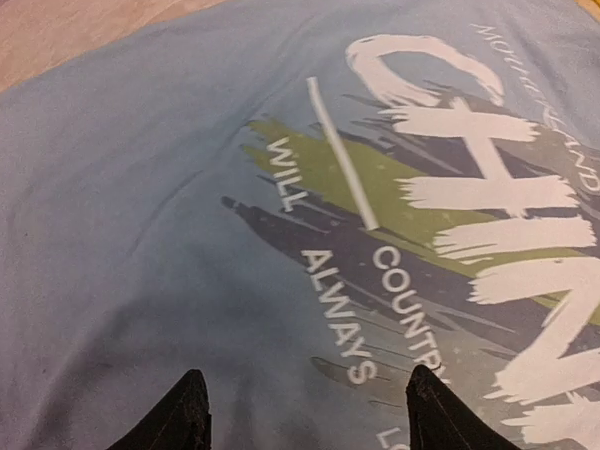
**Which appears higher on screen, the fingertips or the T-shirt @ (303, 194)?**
the T-shirt @ (303, 194)

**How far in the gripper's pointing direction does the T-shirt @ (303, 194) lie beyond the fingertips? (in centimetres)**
10.1 centimetres

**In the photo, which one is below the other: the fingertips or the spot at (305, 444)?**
the spot at (305, 444)

